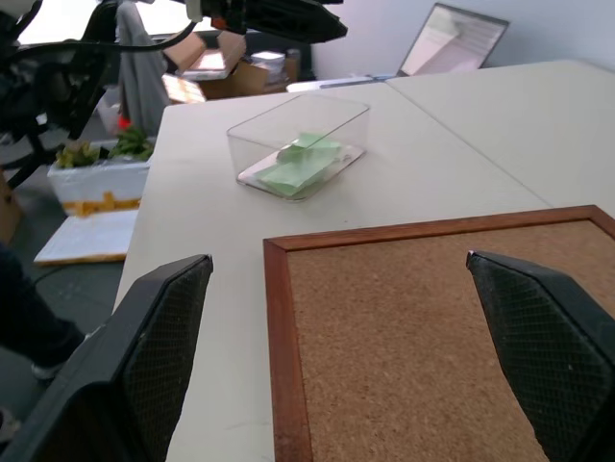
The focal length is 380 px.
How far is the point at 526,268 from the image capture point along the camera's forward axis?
81 mm

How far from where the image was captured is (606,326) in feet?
0.205

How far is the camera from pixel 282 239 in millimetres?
307

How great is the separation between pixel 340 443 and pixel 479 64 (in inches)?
41.48

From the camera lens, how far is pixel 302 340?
227mm

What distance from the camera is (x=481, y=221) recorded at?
0.308 meters

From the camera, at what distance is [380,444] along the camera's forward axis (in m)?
0.177

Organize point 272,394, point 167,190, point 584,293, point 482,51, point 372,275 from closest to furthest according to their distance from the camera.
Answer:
1. point 584,293
2. point 272,394
3. point 372,275
4. point 167,190
5. point 482,51

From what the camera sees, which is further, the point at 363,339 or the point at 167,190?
the point at 167,190

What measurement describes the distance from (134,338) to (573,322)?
2.92 inches

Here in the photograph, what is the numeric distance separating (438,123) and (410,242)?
28.0 centimetres

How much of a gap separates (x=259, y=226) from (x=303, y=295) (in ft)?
0.349

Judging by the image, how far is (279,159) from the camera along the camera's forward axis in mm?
394

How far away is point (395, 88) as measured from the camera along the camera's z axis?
0.643 meters

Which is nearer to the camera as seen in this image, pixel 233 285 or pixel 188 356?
pixel 188 356

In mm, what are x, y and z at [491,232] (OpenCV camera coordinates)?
(150, 1, 300)

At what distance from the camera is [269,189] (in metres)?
0.393

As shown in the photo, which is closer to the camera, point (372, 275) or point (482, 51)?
point (372, 275)

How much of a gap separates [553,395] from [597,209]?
0.323 meters

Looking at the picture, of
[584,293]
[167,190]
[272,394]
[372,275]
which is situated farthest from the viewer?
[167,190]

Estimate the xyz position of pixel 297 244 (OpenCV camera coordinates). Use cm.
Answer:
(-0.4, 1.1, 29.9)

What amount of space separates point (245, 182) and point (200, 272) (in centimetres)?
32.3

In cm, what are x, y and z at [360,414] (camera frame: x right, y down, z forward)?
(2.9, 9.2, 18.9)
